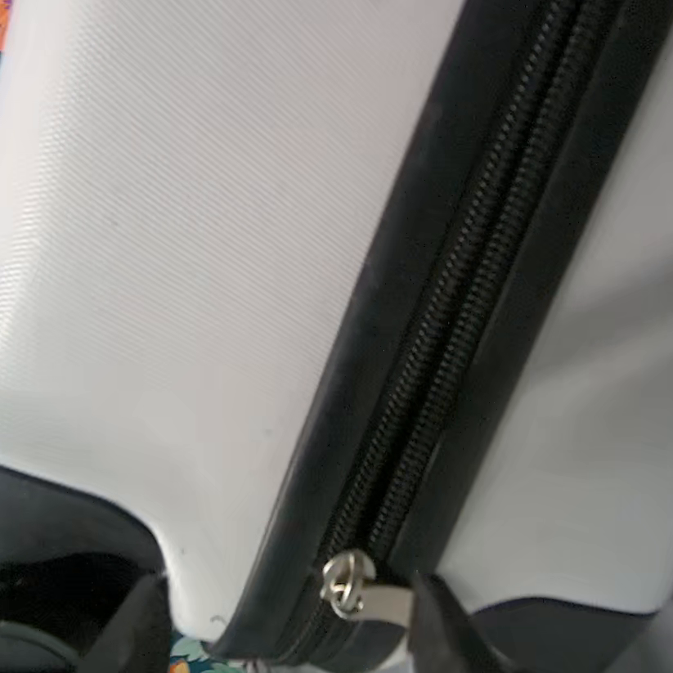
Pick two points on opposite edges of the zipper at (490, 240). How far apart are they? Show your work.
True span ≈ 1.4 cm
Opposite edges: (454, 226), (517, 251)
Span in pixels = √((517 - 454)² + (251 - 226)²) = 68 px
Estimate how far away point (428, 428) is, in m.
0.118
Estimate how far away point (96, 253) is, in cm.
10.5
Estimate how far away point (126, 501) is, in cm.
12.2
